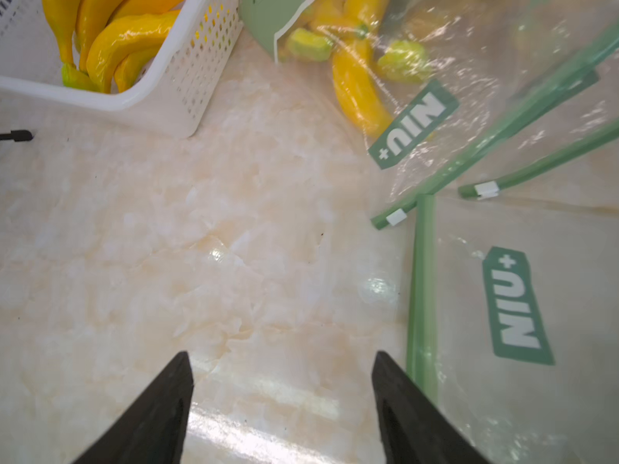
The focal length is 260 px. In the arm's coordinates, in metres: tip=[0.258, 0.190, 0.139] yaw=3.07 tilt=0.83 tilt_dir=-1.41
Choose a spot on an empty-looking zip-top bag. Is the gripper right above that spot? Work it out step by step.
Empty-looking zip-top bag: at (547, 322)
Where the gripper would land: (327, 341)
Error right in the image ≈ 0.157 m
Error up in the image ≈ 0.015 m
Image right, in the arm's axes = (cos(yaw), sin(yaw)) = (cos(3.07), sin(3.07)) = (-0.997, 0.072)
Image up, in the arm's axes = (-sin(yaw), cos(yaw)) = (-0.072, -0.997)
Move = error right · image right + error up · image up = 0.157 · (-0.997, 0.072) + 0.015 · (-0.072, -0.997) = (-0.158, -0.004) m
Target = tip + move = (0.258, 0.190) + (-0.158, -0.004) = (0.100, 0.186) m
Length of the move = √((-0.158)² + (-0.004)²) = 0.158 m
Lined up (within 0.02 m)? 0.158 ≥ 0.02, so no
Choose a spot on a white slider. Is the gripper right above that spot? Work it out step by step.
White slider: at (396, 217)
Where the gripper would land: (327, 341)
Error right in the image ≈ 0.066 m
Error up in the image ≈ 0.097 m
Image right, in the arm's axes = (cos(yaw), sin(yaw)) = (cos(3.07), sin(3.07)) = (-0.997, 0.072)
Image up, in the arm's axes = (-sin(yaw), cos(yaw)) = (-0.072, -0.997)
Move = error right · image right + error up · image up = 0.066 · (-0.997, 0.072) + 0.097 · (-0.072, -0.997) = (-0.073, -0.092) m
Target = tip + move = (0.258, 0.190) + (-0.073, -0.092) = (0.185, 0.098) m
Length of the move = √((-0.073)² + (-0.092)²) = 0.117 m
Lined up (within 0.02 m)? 0.117 ≥ 0.02, so no
